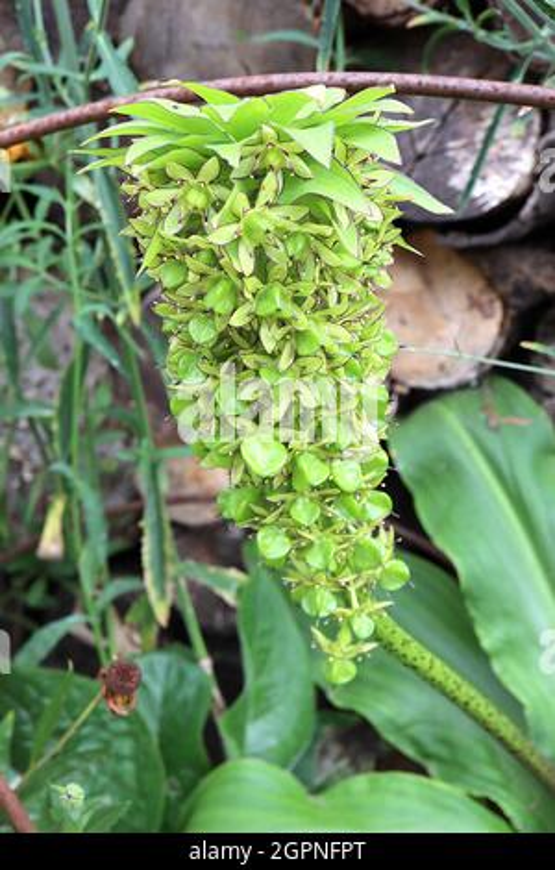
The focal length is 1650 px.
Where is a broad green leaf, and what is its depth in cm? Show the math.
Pixel: (330, 807)
Edge pixels: (193, 796), (504, 822)
Span in the image = √((504 − 193)² + (822 − 796)²) = 312 px
True span ≈ 14.7 cm
Distance from the camera = focal length × true span / span in the image = 1650 × 14.7 / 312 = 77.7 cm
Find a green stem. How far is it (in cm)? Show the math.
Pixel: (198, 645)
Edge pixels: (178, 578), (217, 724)
Span in the image = √((217 − 178)² + (724 − 578)²) = 151 px
True span ≈ 8.1 cm
Distance from the camera = focal length × true span / span in the image = 1650 × 8.1 / 151 = 88.5 cm
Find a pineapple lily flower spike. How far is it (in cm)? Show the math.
Pixel: (282, 323)
Edge pixels: (243, 100), (343, 678)
Span in the image = √((343 − 243)² + (678 − 100)²) = 587 px
True span ≈ 19.9 cm
Distance from the camera = focal length × true span / span in the image = 1650 × 19.9 / 587 = 55.9 cm
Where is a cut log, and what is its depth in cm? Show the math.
Pixel: (441, 315)
Edge pixels: (431, 232), (450, 385)
Span in the image = √((450 − 431)² + (385 − 232)²) = 154 px
True span ≈ 8.7 cm
Distance from the camera = focal length × true span / span in the image = 1650 × 8.7 / 154 = 93.2 cm
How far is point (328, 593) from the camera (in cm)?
60.1
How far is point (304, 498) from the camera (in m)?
0.581
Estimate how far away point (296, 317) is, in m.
0.554
